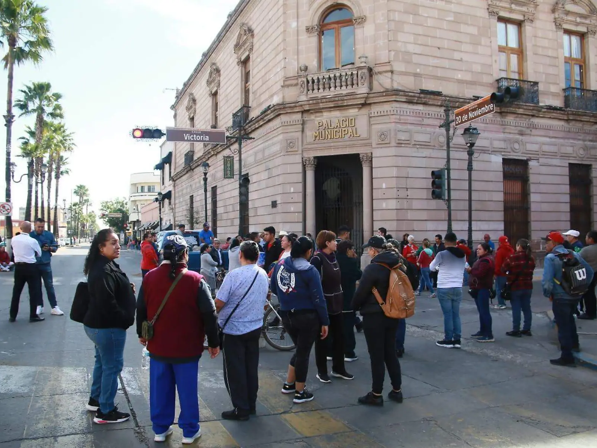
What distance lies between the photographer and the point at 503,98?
9.33 meters

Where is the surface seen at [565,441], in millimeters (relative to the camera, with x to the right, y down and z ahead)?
(2374, 1932, 4435)

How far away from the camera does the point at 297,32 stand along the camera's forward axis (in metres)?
19.4

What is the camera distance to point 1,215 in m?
24.9

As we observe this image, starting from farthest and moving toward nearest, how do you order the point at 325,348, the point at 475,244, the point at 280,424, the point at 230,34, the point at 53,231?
1. the point at 53,231
2. the point at 230,34
3. the point at 475,244
4. the point at 325,348
5. the point at 280,424

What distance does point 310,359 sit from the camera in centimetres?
727

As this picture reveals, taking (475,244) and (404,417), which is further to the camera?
(475,244)

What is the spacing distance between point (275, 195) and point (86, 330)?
1580 cm

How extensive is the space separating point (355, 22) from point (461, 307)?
11591mm

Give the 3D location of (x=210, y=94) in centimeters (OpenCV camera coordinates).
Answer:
(-536, -790, 3010)

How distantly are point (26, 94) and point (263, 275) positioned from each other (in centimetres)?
3936

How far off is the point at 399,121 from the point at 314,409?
14.2 metres

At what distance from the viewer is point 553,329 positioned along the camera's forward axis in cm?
926

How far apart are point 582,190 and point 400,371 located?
62.9 ft

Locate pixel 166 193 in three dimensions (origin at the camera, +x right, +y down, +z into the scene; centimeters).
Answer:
(-1153, -269, 4307)

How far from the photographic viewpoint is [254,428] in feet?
15.1

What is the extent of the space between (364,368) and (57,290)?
11.1 meters

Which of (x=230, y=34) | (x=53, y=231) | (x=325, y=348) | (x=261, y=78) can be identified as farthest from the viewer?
(x=53, y=231)

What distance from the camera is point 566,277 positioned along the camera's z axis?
690 centimetres

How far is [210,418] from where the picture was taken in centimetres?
483

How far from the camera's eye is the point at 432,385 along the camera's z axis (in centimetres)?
603

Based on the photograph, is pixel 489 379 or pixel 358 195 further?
pixel 358 195

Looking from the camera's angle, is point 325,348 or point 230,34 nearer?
point 325,348
